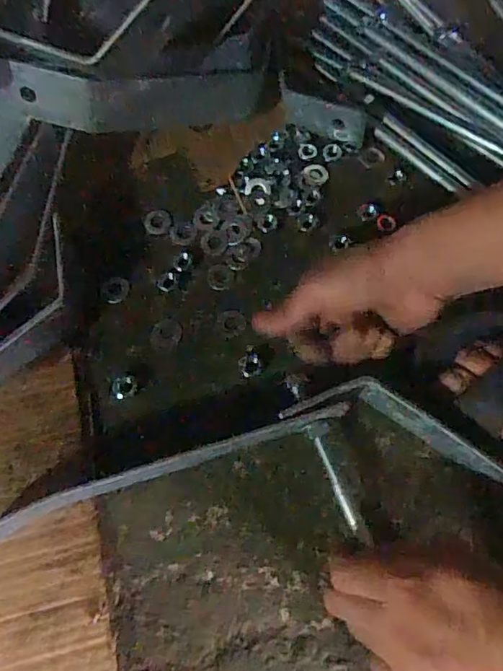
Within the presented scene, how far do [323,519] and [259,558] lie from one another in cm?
5.7

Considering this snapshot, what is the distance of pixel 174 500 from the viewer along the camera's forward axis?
409 mm

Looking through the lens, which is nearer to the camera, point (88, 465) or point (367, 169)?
point (88, 465)

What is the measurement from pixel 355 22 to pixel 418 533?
1.652ft

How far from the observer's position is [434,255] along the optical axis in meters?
0.355

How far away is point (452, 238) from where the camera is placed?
1.145 ft

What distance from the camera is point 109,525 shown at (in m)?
0.397

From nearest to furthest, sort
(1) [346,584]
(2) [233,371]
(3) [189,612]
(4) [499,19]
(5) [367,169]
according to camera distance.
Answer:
(1) [346,584]
(3) [189,612]
(2) [233,371]
(5) [367,169]
(4) [499,19]

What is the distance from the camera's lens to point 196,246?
1.591 ft

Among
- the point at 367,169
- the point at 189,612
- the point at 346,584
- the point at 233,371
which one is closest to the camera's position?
the point at 346,584

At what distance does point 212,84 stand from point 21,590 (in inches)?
17.34

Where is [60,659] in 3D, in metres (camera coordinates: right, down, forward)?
(-0.132, 0.223, 0.363)

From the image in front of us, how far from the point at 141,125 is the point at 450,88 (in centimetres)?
31.0

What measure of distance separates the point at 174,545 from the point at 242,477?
71mm

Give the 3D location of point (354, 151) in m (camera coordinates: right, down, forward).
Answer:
(0.102, -0.183, 0.522)

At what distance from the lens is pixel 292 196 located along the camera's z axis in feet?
1.634

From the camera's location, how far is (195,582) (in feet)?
1.278

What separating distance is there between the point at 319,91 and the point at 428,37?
14.9 cm

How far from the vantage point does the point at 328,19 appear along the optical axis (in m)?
0.550

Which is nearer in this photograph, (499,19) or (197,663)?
(197,663)

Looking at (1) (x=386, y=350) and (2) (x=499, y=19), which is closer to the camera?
(1) (x=386, y=350)

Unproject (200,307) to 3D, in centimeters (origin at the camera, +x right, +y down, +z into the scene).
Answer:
(-4.5, -2.4, 46.4)

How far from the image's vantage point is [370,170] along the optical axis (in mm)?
519
